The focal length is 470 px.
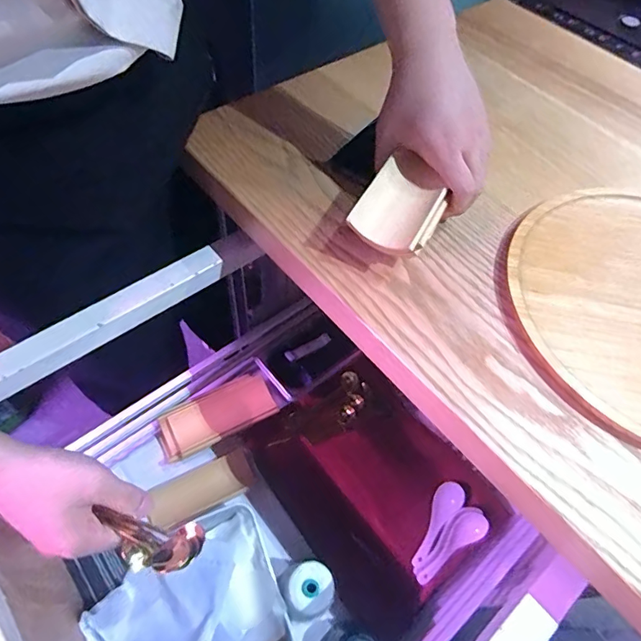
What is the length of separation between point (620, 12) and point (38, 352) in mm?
926

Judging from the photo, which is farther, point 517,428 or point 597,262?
point 597,262

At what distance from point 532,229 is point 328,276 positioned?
0.210m

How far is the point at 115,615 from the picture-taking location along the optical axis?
575mm

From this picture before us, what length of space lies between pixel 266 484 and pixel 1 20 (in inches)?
25.00

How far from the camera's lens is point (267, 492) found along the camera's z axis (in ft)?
2.337

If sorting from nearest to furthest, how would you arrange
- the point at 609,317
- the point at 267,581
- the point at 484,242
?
the point at 609,317
the point at 484,242
the point at 267,581

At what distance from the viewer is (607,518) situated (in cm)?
33.0

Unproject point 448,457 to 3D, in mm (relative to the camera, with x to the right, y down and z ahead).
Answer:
(208, 222, 762)

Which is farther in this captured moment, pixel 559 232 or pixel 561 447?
pixel 559 232

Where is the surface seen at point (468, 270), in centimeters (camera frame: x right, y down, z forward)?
(14.0, -4.7, 44.6)

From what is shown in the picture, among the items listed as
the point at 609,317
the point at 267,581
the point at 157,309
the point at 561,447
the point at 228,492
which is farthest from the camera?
the point at 228,492

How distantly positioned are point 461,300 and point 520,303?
5.0cm

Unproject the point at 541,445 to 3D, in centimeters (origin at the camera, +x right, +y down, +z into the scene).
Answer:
(16.7, 9.5, 35.7)

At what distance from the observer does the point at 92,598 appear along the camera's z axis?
628 mm

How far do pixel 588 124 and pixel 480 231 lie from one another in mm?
261

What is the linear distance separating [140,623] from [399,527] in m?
0.364

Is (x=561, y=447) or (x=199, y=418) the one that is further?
(x=199, y=418)

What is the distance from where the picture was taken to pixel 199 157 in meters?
0.497

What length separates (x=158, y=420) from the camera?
0.731 meters

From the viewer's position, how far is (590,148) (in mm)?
559

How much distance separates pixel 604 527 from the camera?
1.072ft

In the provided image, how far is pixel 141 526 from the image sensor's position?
392mm
